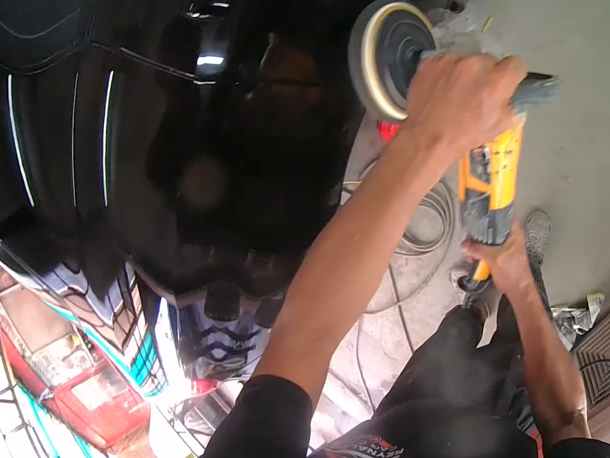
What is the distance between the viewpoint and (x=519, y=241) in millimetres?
363

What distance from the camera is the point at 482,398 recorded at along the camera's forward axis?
417 mm

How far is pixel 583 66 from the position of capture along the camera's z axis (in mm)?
624

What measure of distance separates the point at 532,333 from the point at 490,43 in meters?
0.389

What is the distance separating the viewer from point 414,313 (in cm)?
143.2

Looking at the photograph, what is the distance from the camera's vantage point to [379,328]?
62.97 inches

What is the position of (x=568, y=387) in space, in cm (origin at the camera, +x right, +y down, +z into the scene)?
(33.2, 21.0, 25.1)

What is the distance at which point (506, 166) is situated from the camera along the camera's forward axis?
308 millimetres

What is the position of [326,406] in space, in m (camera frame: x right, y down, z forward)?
(0.124, 1.561, 2.412)

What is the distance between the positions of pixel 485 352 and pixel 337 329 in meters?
0.460

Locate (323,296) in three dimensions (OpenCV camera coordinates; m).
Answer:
(0.017, 0.063, 0.282)

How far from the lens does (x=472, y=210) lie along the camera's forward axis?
14.14 inches

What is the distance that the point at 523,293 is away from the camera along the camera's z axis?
0.346m

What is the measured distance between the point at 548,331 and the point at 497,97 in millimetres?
333

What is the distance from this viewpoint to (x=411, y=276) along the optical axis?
1359 mm

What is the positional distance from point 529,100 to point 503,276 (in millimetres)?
261

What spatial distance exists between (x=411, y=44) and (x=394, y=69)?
0.058 m
